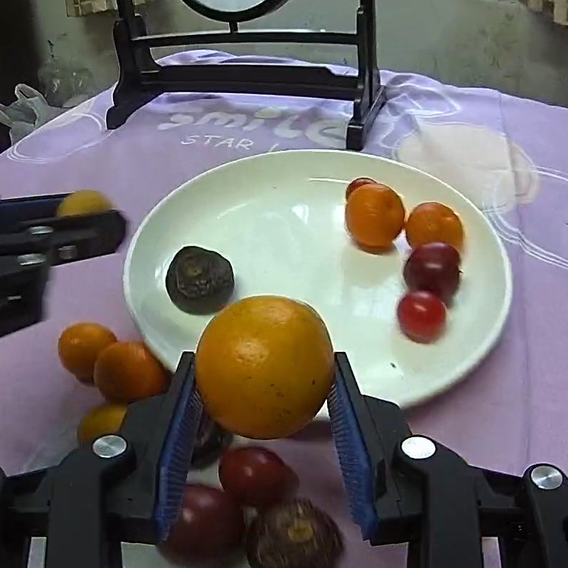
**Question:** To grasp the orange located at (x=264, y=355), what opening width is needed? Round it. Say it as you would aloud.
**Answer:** three centimetres

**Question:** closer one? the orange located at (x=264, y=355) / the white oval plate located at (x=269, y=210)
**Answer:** the orange

